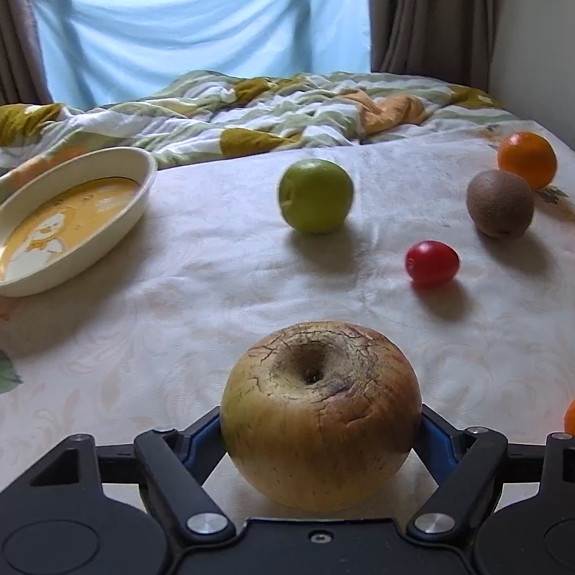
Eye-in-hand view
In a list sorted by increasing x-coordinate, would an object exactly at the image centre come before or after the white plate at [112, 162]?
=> After
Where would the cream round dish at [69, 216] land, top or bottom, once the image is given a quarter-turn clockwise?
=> Top
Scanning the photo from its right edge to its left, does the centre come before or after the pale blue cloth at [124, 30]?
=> Before
